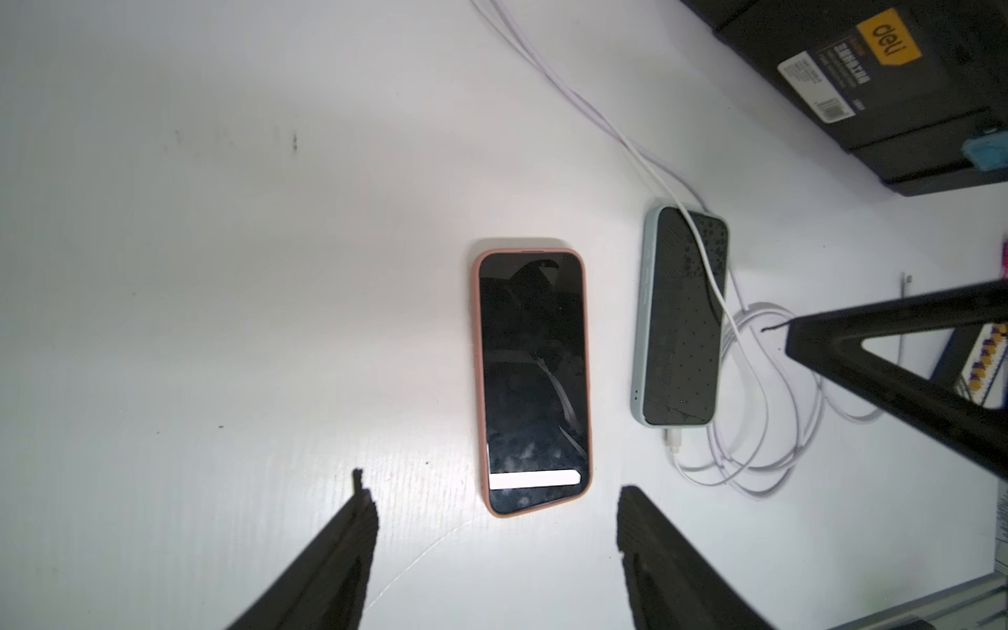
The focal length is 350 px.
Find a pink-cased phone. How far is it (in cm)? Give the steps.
Location: (531, 381)
Opposite edges: (527, 248), (537, 510)
Span in pixels = √((537 - 527)² + (510 - 248)²) = 262 px
Real span ≈ 15.0 cm
Depth = focal length · real span / span in pixels = 350 · 15.0 / 262 = 20.0 cm
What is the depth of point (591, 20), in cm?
23.0
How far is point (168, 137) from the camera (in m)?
0.16
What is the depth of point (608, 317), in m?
0.24
